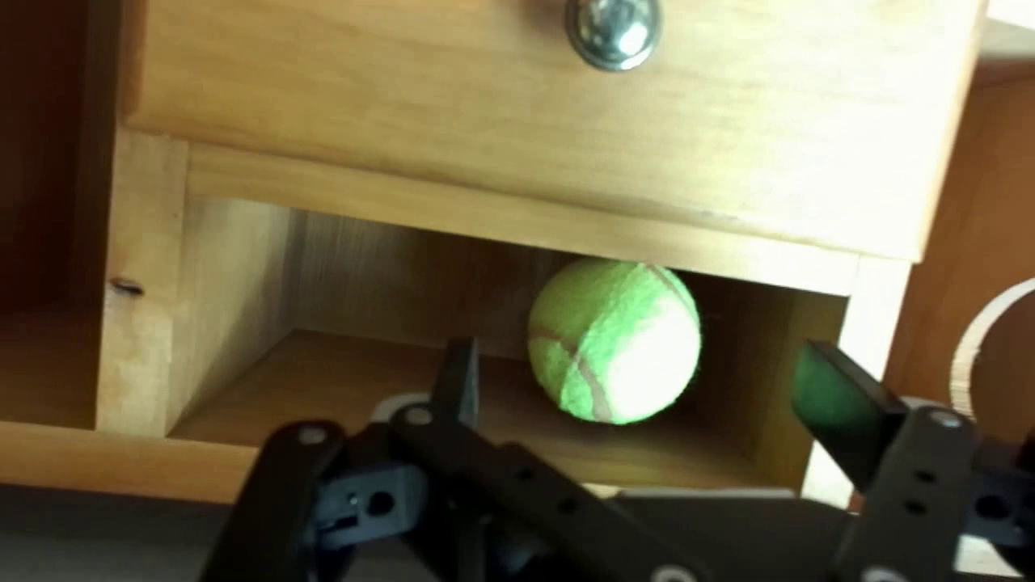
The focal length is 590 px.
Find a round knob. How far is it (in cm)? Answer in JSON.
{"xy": [614, 32], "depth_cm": 12.5}
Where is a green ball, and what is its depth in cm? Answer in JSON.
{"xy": [614, 343], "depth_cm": 20.2}
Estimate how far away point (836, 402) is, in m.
0.138
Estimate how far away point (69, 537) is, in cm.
18.0
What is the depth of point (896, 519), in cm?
8.1
